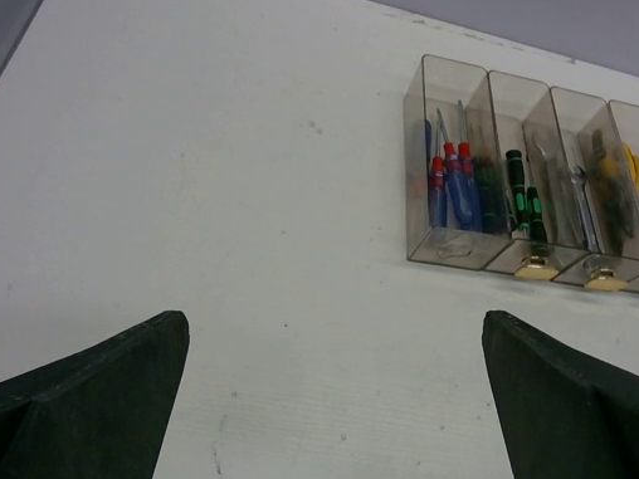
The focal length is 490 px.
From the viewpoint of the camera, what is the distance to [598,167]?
55.1cm

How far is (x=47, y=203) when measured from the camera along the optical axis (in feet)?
1.403

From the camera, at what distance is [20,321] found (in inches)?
14.86

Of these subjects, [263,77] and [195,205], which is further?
[263,77]

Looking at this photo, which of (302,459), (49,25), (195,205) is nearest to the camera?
(302,459)

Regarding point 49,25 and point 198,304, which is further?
point 49,25

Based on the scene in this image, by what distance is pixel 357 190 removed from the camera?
1.625 feet

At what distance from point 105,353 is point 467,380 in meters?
0.371

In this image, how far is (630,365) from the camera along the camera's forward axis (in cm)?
45.9

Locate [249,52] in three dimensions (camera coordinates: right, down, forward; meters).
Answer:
(-0.075, -0.204, 0.555)

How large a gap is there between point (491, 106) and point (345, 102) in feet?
0.511

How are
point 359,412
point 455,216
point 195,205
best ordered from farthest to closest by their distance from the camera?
point 455,216
point 195,205
point 359,412

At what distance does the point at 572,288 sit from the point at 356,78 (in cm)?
33.0

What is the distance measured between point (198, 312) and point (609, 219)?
0.441 m

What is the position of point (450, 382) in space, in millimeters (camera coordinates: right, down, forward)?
(115, 125, 415)

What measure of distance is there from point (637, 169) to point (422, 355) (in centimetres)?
38.2

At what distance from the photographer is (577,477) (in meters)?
0.082

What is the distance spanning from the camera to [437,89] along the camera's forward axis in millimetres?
550

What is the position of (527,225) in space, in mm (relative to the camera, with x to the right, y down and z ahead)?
(218, -14, 501)

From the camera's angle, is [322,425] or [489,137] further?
[489,137]

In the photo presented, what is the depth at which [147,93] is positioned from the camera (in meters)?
0.502

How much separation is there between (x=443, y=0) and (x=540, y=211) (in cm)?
31.0

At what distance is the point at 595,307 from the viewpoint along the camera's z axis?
0.483 meters
